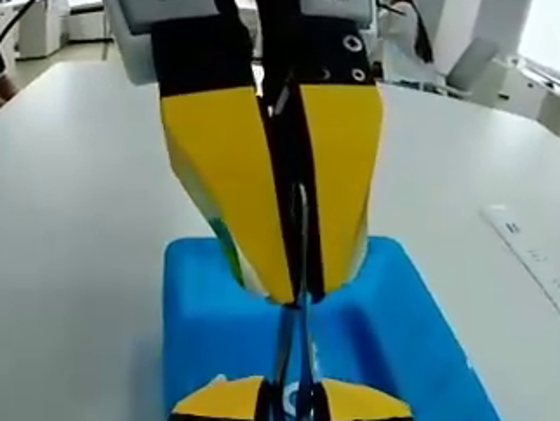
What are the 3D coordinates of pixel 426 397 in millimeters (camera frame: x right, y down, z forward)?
(69, 89, 149)

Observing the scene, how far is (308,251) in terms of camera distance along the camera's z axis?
8.2 cm

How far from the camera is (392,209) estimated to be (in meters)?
0.321

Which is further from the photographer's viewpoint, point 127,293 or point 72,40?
point 72,40

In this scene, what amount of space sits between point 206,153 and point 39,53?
14.049 ft

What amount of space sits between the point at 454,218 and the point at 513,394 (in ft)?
0.620

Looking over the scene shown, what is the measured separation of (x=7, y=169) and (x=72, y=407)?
0.251 metres

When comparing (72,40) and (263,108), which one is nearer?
(263,108)

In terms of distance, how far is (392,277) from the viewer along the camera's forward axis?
0.624ft

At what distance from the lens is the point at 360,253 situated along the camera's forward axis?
8.3cm

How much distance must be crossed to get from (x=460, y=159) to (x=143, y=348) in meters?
0.446

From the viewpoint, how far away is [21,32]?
111.61 inches

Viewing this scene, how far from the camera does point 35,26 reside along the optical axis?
2870 mm

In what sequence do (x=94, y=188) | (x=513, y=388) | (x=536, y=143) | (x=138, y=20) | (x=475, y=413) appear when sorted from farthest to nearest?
(x=536, y=143) → (x=94, y=188) → (x=513, y=388) → (x=475, y=413) → (x=138, y=20)

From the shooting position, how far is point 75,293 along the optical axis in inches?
7.55

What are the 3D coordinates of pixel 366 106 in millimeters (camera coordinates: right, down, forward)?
(20, -25, 84)

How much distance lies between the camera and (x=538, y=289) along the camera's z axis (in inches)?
10.12

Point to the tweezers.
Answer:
(296, 327)
